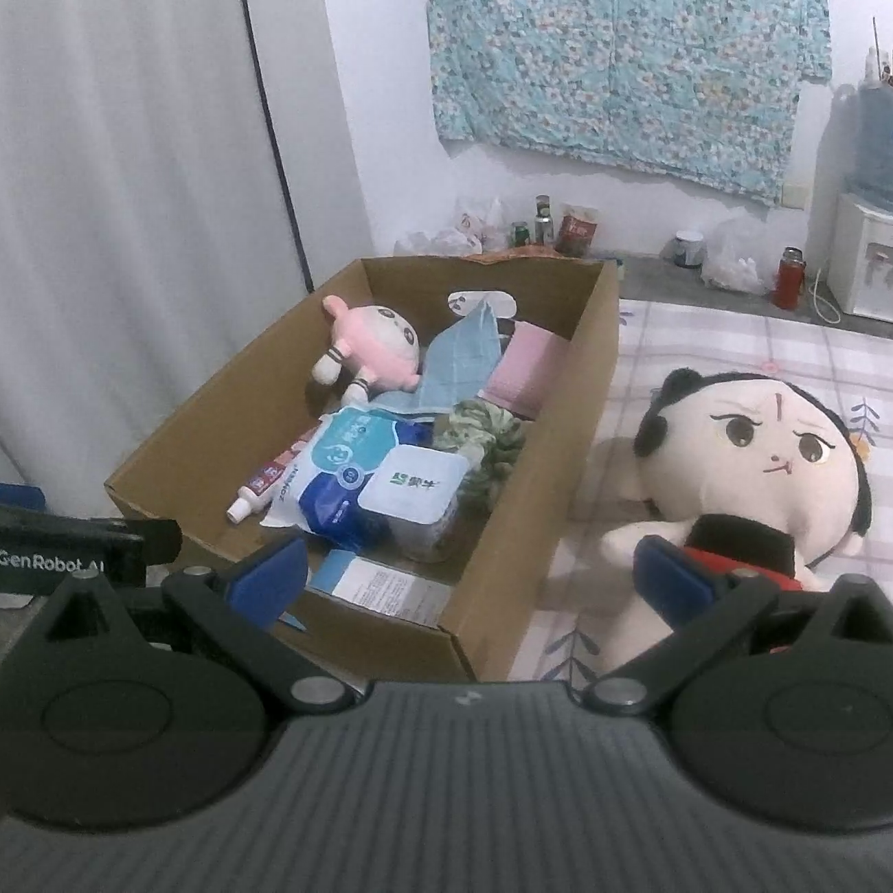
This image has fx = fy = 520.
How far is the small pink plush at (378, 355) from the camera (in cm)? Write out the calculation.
True size ≈ 9.2 cm
Opposite edges: (330, 348), (419, 362)
Size in pixels = √((419 − 330)² + (362 − 348)²) = 90 px
Depth = focal length × true size ÷ size in pixels = 520 × 9.2 ÷ 90 = 53.2 cm
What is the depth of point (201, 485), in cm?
39.3
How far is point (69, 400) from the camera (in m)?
1.02
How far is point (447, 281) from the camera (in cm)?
53.7
